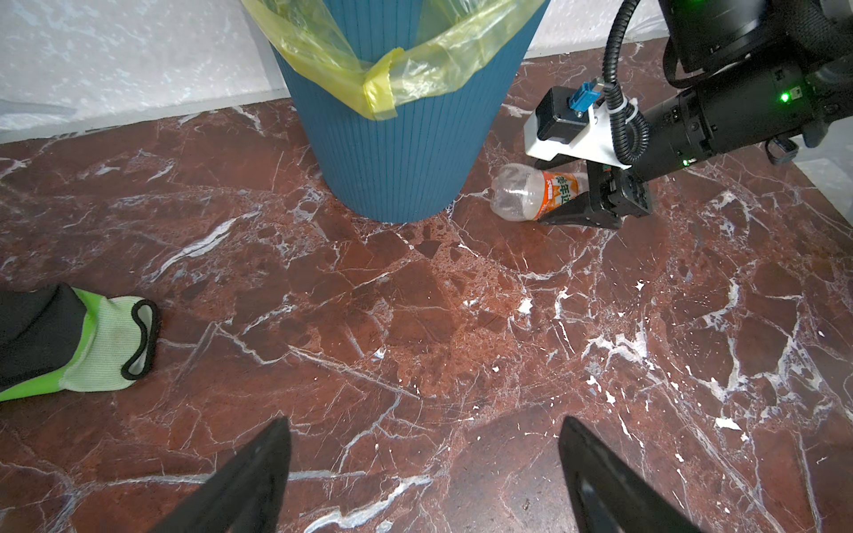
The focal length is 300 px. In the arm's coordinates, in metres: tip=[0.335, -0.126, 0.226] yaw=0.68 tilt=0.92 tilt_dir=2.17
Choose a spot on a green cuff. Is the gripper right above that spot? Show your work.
Green cuff: at (92, 336)
Spot straight below the gripper: (398, 425)
Offset right in the picture ≈ -0.286 m
Offset up in the picture ≈ 0.071 m
Picture right, in the arm's axes = (cos(yaw), sin(yaw)) = (cos(0.68), sin(0.68)) = (0.778, 0.629)
Picture up, in the arm's axes = (-sin(yaw), cos(yaw)) = (-0.629, 0.778)
Move = offset right × picture right + offset up × picture up = -0.286 × (0.778, 0.629) + 0.071 × (-0.629, 0.778) = (-0.267, -0.125) m
Goal = tip + move = (0.335, -0.126) + (-0.267, -0.125) = (0.068, -0.251) m
Distance to move = √((-0.267)² + (-0.125)²) = 0.295 m
Lined up (within 0.02 m)? 0.295 ≥ 0.02, so no
